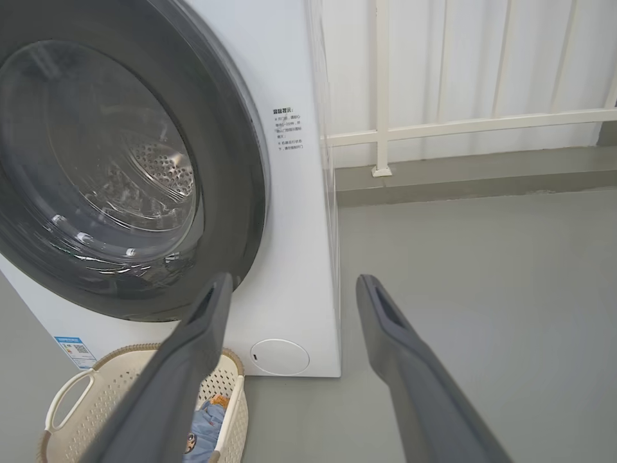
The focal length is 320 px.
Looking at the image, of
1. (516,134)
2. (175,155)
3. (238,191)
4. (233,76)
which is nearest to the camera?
(233,76)

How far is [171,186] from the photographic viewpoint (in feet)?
1.515

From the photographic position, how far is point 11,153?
408mm

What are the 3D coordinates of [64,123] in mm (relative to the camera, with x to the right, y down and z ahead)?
(-343, -153, 418)

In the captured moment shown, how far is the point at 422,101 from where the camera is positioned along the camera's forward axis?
3.771 ft

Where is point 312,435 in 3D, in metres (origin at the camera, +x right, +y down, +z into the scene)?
(0.005, 0.336, 0.528)

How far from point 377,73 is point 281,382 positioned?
0.947 m

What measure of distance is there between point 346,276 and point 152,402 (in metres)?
0.826

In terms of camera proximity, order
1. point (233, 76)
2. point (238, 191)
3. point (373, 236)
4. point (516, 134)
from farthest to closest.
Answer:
point (516, 134) > point (373, 236) > point (238, 191) > point (233, 76)

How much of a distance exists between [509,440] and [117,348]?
690mm

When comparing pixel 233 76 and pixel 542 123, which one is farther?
pixel 542 123

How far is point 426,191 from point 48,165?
107.8 cm

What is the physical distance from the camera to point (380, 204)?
1197mm

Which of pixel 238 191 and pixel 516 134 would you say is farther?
pixel 516 134

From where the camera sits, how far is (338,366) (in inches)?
22.49

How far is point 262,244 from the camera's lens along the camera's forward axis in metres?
0.441

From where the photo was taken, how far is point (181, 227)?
46.7 centimetres

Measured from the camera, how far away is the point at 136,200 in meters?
0.483

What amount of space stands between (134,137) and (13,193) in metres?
0.205

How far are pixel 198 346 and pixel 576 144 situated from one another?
1.585 meters

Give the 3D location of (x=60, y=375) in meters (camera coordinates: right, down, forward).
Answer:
(-0.560, 0.326, 0.669)

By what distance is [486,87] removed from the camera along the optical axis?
43.68 inches

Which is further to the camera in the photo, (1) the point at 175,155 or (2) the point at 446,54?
(2) the point at 446,54
